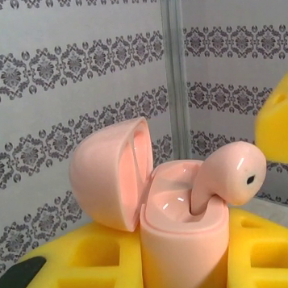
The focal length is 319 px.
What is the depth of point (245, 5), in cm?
67.0
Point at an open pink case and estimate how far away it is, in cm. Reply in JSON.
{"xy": [181, 231], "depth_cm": 6.3}
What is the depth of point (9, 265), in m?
0.52
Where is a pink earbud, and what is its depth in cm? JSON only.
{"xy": [230, 175], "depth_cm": 7.6}
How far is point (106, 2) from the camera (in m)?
0.62
